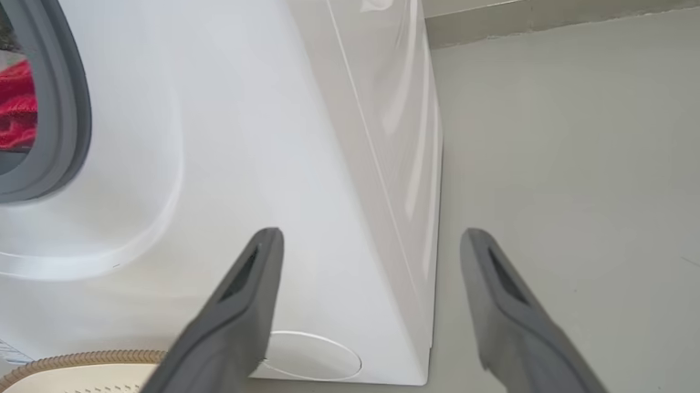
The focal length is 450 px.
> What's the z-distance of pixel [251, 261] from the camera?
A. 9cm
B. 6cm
A. 9cm
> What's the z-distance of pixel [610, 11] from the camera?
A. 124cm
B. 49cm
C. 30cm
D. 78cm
D. 78cm
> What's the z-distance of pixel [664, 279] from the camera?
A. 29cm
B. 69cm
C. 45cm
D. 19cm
C. 45cm
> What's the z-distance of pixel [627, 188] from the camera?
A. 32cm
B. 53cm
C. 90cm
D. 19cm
B. 53cm
